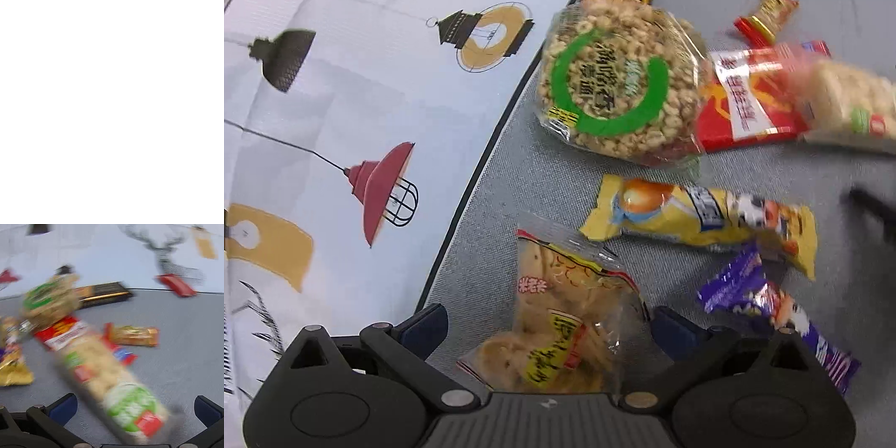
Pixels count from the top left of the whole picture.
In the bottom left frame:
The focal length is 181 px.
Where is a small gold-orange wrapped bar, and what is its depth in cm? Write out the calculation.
Position in the image: (135, 335)
Edges: (103, 332), (158, 338)
Size in the image = sqrt((158 - 103)**2 + (338 - 332)**2) = 55 px
Real size ~ 6.7 cm
Distance = focal length * real size / size in the image = 181 * 6.7 / 55 = 22.0 cm
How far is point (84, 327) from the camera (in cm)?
21.3
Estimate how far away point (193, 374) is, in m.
0.195
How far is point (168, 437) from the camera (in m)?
0.141
